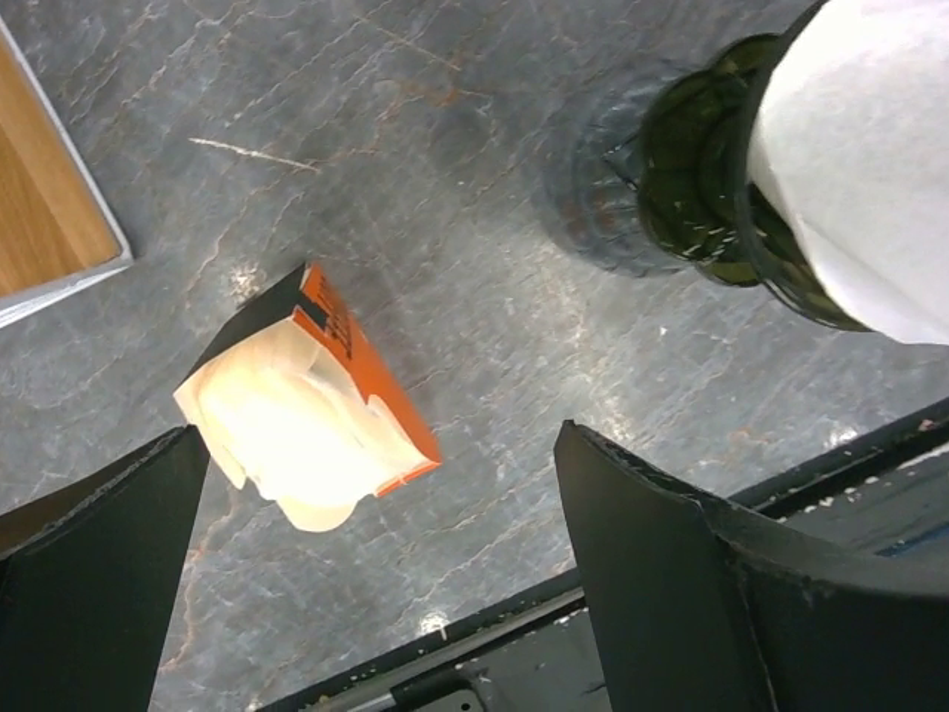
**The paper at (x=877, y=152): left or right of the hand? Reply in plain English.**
Measured against the claw, the paper at (x=877, y=152) lies right.

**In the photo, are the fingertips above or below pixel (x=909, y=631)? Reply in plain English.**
The fingertips appear above pixel (x=909, y=631) in the photo.

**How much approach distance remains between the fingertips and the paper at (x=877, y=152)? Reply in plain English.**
Counting only the direction the gripper points, the paper at (x=877, y=152) is ahead of the jaw tips by 6.3 centimetres.

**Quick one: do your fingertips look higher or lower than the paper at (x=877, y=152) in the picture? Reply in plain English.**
The fingertips are lower in the picture.

